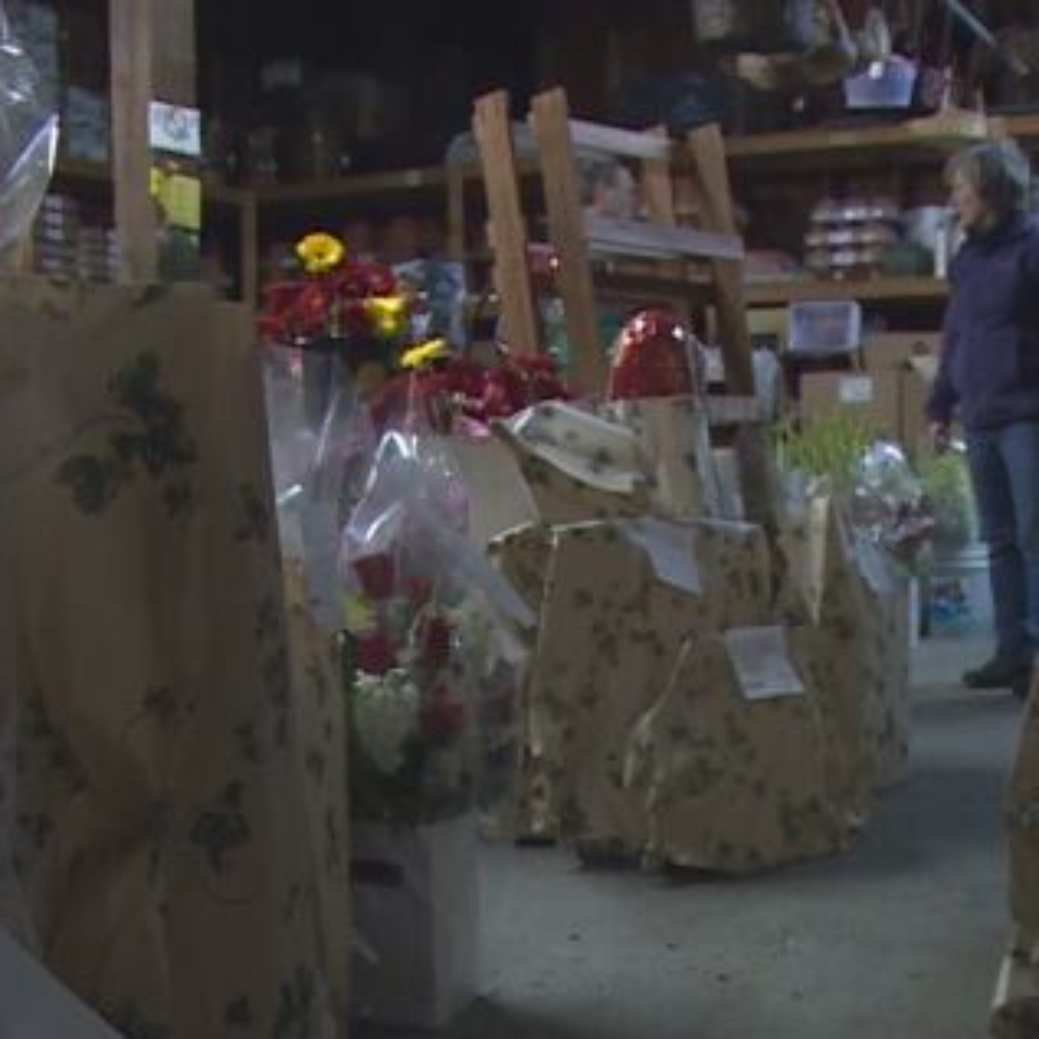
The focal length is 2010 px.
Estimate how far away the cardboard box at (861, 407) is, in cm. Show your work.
Endpoints: (796, 406), (922, 406)
Real size ≈ 41.5 cm
Size in pixels = 922 − 796 = 126 px
Distance = focal length × real size ÷ size in pixels = 2010 × 41.5 ÷ 126 = 662.0 cm
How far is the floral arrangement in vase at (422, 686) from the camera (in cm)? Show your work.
Endpoints: (404, 551), (404, 823)
Real size ≈ 30.1 cm
Size in pixels = 823 − 551 = 272 px
Distance = focal length × real size ÷ size in pixels = 2010 × 30.1 ÷ 272 = 222.4 cm
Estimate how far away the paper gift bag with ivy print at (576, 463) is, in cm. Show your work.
Endpoints: (513, 458), (649, 459)
Real size ≈ 20.3 cm
Size in pixels = √((649 − 513)² + (459 − 458)²) = 136 px
Distance = focal length × real size ÷ size in pixels = 2010 × 20.3 ÷ 136 = 300.0 cm
